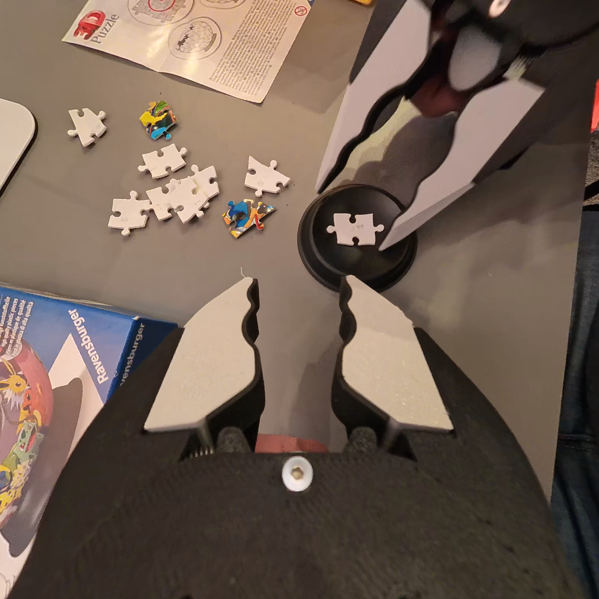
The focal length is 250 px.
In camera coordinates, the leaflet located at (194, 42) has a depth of 23.4 centimetres.
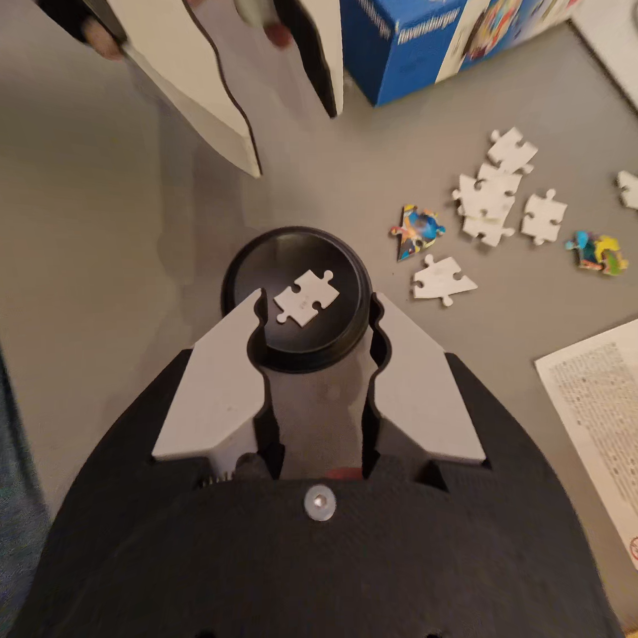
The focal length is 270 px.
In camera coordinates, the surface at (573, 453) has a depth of 15.5 centimetres.
